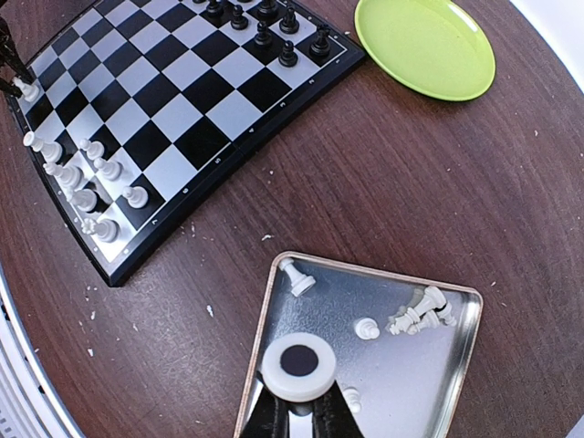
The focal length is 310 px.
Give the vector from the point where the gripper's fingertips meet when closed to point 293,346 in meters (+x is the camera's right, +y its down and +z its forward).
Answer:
(-0.002, -0.021, -0.016)

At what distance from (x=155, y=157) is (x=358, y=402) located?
239 mm

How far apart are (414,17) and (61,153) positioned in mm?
362

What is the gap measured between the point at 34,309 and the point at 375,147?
1.098 ft

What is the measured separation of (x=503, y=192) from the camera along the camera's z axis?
0.789 feet

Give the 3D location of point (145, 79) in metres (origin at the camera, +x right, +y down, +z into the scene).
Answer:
(-0.128, -0.116, 0.223)

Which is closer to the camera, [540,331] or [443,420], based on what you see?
[443,420]

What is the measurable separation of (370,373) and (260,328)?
91mm

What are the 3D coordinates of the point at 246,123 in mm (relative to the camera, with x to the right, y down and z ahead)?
(-37, -69, 221)

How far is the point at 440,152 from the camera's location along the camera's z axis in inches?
9.55

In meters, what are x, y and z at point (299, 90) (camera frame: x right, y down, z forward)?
(0.002, -0.098, 0.227)

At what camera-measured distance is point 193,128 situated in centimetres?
21.8

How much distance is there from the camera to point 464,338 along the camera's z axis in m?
0.214

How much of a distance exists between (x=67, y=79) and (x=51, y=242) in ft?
0.508

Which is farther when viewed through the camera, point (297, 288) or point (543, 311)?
point (543, 311)

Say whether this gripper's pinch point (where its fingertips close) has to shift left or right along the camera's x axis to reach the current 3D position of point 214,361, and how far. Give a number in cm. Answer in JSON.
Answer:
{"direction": "left", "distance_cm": 6.2}

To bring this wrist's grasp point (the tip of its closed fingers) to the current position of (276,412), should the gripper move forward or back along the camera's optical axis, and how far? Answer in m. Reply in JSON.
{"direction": "back", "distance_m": 0.025}

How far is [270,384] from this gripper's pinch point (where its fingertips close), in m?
0.026

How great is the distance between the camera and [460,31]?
25.9 centimetres

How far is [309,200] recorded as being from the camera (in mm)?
230

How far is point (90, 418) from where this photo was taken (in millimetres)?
190

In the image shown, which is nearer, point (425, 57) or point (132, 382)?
point (132, 382)

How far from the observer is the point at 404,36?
0.255 m

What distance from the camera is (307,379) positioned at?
2.73 inches

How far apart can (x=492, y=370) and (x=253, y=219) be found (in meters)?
0.246
